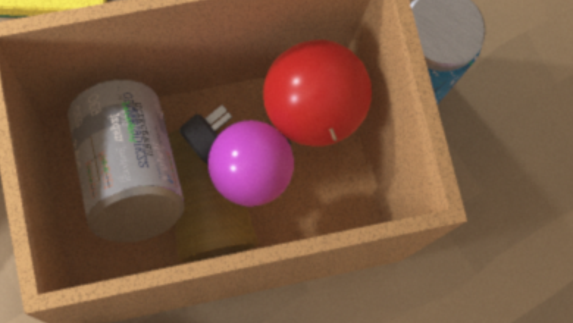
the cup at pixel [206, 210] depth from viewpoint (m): 0.822
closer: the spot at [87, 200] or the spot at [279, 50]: spot at [87, 200]
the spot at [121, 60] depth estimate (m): 0.788
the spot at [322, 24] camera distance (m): 0.812
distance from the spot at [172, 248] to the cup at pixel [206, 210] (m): 0.075
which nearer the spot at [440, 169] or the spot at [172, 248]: spot at [440, 169]
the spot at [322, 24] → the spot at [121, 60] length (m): 0.164
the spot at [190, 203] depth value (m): 0.828
